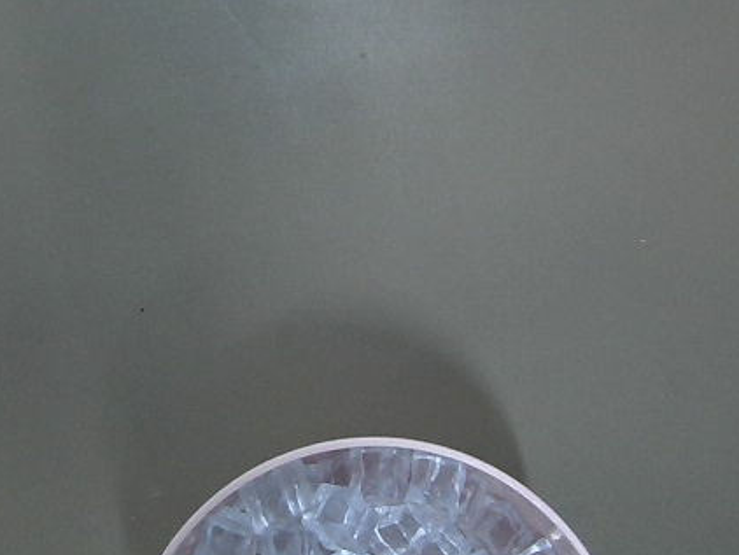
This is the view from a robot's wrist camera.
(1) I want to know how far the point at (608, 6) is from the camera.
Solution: 42 cm.
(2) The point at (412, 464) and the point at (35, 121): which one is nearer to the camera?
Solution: The point at (412, 464).
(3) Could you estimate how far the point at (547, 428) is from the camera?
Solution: 41 cm.
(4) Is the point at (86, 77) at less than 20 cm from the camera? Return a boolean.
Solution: False
